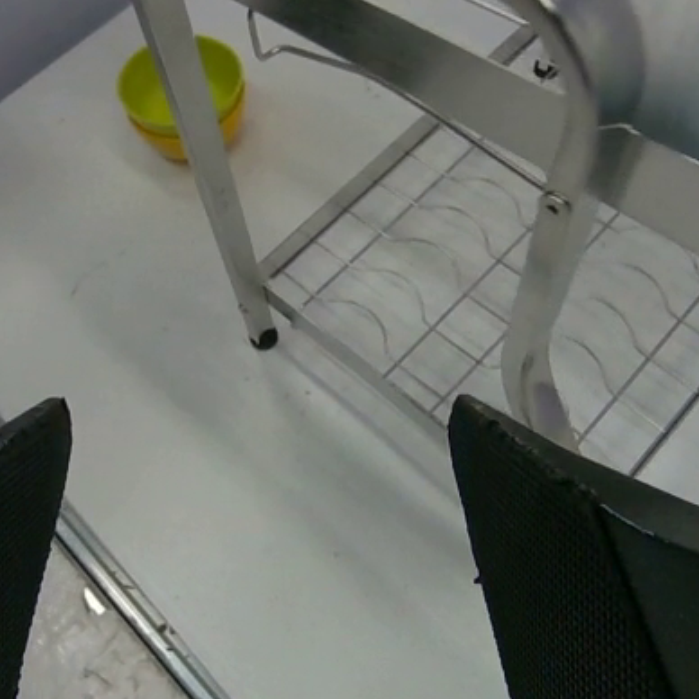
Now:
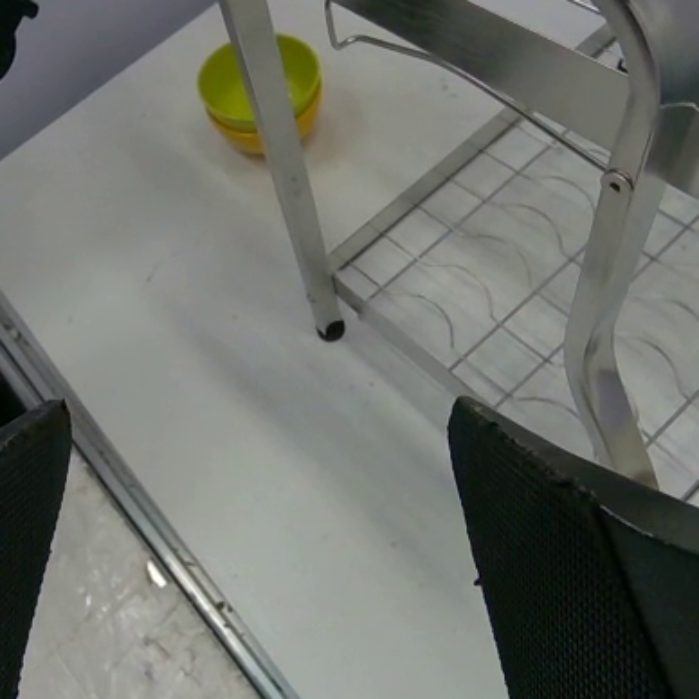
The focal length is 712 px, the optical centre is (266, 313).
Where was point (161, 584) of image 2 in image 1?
[99, 611]
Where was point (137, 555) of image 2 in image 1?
[73, 583]
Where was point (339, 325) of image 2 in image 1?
[272, 333]
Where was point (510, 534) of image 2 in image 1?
on the gripper
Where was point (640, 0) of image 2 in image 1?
[576, 22]
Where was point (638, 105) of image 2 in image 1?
[575, 127]
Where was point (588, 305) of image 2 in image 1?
[525, 321]
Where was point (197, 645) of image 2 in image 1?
[139, 673]
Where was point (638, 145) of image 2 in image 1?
[576, 168]
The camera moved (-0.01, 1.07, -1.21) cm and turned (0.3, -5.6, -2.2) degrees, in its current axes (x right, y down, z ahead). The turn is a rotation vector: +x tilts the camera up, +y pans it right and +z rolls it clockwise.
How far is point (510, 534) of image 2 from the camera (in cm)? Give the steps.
In image 1: it moves with the camera, so can't triangulate
Estimated depth ≈ 11.4 cm
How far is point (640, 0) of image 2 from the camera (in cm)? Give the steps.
In image 1: (576, 22)
Lens distortion: small
With the camera's turn undone = (576, 22) rotated by (-0.3, 5.6, 2.2) degrees = (674, 26)
Shift in x = 674 - 640 = 34 px
Pixels from centre = 674 - 266 = 408 px
Depth = (focal length * move right - pixels from centre * move ahead) / shift = (712 * (-0.01) - 408 * (-1.21)) / 34 = (-7.12 - (-493.68)) / 34 = 486.56 / 34 = 14.3 cm
